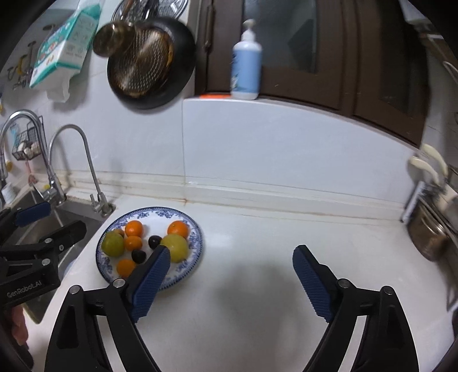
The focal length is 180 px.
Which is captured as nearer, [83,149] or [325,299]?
[325,299]

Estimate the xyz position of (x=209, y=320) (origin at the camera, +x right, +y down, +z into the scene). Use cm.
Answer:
(-3.1, 17.5, 20.5)

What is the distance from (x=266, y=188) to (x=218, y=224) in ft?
0.467

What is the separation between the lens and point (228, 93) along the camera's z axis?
1.194 feet

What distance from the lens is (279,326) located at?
0.199 metres

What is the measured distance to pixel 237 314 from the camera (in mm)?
216

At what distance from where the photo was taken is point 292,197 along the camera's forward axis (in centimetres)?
40.9

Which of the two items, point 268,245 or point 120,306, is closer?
point 120,306

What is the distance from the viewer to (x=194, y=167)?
40.8 cm

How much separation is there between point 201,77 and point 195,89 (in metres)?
0.033

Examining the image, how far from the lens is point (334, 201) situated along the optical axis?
402 millimetres

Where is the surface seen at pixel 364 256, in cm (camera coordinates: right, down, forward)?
(30.2, 13.6, 30.1)

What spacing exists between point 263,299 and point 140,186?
40.5 centimetres

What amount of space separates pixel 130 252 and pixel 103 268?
6.4cm

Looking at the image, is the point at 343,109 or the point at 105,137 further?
the point at 105,137

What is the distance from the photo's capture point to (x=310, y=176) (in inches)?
15.29

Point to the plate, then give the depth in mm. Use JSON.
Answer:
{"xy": [197, 228], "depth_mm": 345}

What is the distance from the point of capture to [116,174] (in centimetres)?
43.8
